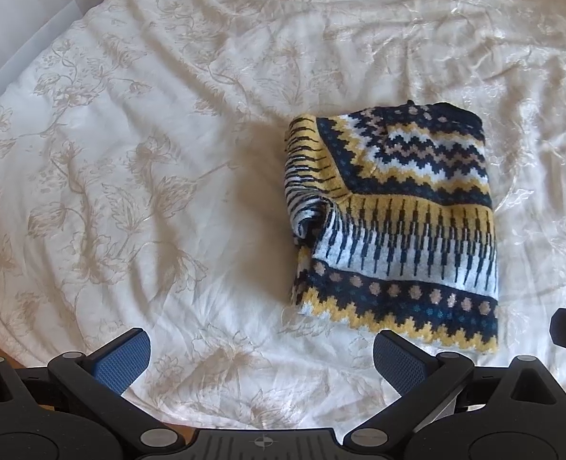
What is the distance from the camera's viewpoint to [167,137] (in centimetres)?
42.0

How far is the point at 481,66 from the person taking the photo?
1.523ft

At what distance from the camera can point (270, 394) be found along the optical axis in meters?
0.29

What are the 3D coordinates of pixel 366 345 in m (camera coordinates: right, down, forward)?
(0.075, 0.102, 0.303)

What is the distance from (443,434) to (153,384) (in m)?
0.31

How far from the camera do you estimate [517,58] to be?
469mm

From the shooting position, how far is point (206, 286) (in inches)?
13.81

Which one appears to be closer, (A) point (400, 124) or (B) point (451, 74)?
(A) point (400, 124)

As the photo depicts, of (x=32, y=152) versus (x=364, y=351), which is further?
(x=32, y=152)

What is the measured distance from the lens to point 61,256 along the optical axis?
35.3cm

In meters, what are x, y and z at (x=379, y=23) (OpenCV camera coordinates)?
(0.166, -0.352, 0.517)

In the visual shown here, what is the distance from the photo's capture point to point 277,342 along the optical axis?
31.5cm

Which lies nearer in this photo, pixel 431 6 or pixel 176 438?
pixel 176 438

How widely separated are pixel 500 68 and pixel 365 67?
0.24 meters

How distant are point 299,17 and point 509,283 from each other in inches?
19.95

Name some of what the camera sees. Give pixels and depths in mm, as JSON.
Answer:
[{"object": "bed", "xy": [124, 172], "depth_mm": 403}]

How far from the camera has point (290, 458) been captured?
2.13 inches

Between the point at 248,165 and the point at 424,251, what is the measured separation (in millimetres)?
215
